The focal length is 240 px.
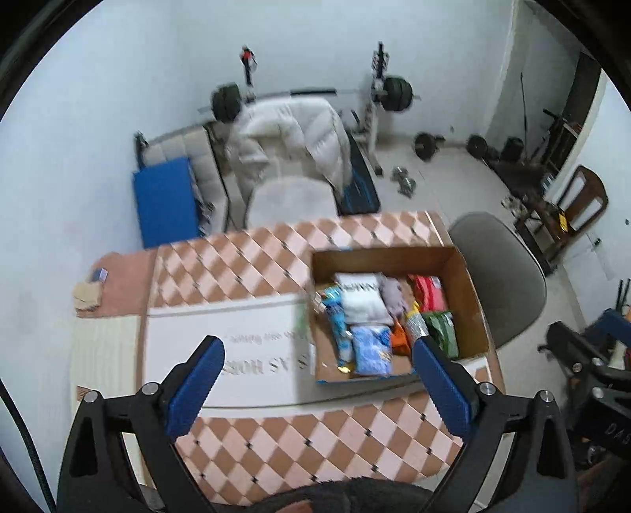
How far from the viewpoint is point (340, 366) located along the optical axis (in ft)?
1.47

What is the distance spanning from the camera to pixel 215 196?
1128 mm

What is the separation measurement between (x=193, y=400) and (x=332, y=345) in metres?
0.42

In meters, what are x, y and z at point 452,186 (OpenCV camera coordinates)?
(1.224, -0.715, 1.858)

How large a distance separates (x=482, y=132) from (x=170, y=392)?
3216 millimetres

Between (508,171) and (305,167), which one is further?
(508,171)

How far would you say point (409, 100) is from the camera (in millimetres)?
1395

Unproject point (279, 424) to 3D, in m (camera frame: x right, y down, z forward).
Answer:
(-0.073, 0.308, 0.391)

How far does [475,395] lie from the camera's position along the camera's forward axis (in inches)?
2.56

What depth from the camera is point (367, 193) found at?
159.1 centimetres

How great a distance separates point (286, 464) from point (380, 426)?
199 mm

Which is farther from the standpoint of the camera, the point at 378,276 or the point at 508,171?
the point at 508,171

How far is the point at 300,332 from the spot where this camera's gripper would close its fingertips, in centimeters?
38.2

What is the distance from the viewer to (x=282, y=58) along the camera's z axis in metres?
1.35

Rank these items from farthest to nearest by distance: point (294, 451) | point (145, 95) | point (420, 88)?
point (420, 88)
point (145, 95)
point (294, 451)

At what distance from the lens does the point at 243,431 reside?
1.241 ft

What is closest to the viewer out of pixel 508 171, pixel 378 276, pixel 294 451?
pixel 294 451

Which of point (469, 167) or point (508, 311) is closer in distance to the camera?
point (508, 311)

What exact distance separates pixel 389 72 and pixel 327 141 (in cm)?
130.3

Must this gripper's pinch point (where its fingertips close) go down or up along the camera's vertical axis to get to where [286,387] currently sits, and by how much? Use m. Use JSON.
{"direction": "down", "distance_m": 0.207}

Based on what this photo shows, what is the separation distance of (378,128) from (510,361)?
2247 millimetres

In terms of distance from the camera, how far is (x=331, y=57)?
1.39 m

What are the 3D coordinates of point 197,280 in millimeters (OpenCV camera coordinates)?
(-304, 39, 561)

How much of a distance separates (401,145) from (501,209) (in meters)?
1.19

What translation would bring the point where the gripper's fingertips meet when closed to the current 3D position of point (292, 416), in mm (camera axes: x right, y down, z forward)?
(-47, 257, 270)

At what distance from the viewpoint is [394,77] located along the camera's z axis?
1345 millimetres

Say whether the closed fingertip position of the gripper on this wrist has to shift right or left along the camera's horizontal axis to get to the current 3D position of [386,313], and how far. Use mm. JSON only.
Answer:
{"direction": "right", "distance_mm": 139}
